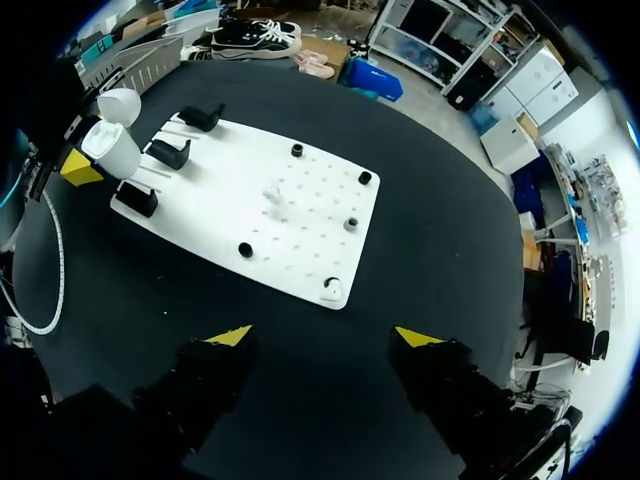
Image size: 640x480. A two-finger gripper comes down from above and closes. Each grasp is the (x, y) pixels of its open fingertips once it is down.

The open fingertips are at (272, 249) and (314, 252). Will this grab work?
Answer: No

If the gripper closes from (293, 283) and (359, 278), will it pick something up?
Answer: Yes

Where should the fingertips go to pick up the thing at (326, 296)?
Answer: [[307, 289], [349, 289]]

